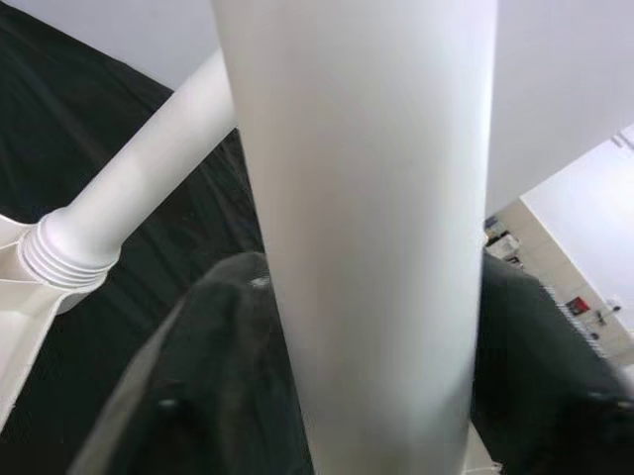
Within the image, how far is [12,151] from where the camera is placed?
0.309 m

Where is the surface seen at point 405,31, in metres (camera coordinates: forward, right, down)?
(0.049, 0.010, -0.025)

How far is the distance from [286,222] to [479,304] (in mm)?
34

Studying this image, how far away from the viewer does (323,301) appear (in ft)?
0.191

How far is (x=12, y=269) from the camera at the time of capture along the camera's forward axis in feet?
0.747

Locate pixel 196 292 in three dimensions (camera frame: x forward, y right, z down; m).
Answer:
(0.069, -0.022, 0.010)

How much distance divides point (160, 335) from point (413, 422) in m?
0.042

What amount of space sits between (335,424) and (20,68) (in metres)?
0.477

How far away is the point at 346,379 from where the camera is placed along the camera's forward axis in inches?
2.42

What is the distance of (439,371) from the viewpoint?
0.060 meters

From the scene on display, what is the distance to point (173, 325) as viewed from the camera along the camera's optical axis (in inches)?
2.44

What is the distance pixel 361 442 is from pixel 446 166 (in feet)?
0.153

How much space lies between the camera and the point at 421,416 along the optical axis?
6.2 centimetres

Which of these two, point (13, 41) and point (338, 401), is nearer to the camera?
point (338, 401)

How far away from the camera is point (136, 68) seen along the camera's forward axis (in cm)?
57.5

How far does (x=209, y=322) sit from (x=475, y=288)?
0.041 m

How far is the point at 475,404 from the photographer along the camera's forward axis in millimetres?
62

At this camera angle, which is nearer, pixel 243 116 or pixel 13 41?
pixel 243 116

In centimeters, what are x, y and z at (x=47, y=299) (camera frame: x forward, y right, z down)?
(23.0, -16.1, 3.9)
